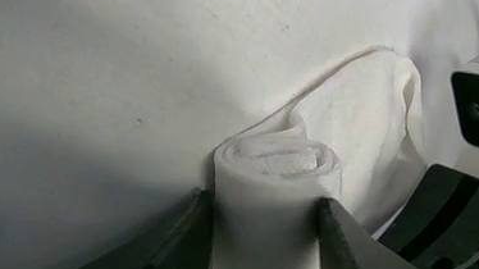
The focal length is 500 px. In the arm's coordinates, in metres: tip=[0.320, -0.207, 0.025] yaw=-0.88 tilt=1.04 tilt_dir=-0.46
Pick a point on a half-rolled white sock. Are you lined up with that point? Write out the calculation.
Half-rolled white sock: pixel (270, 172)
Spot straight below the gripper: (261, 206)
Gap right in the image: about -0.001 m
Gap up in the image: about 0.013 m
Image right, in the arm's axes = (cos(yaw), sin(yaw)) = (cos(-0.88), sin(-0.88)) = (0.637, -0.771)
Image up, in the arm's axes = (-sin(yaw), cos(yaw)) = (0.771, 0.637)
Move = gap right * image right + gap up * image up = -0.001 * (0.637, -0.771) + 0.013 * (0.771, 0.637) = (0.009, 0.009) m
Target = tip + move = (0.320, -0.207) + (0.009, 0.009) = (0.329, -0.198) m
Distance to move = sqrt(0.009^2 + 0.009^2) = 0.013 m
Lined up (within 0.02 m)? 0.013 < 0.02, so yes
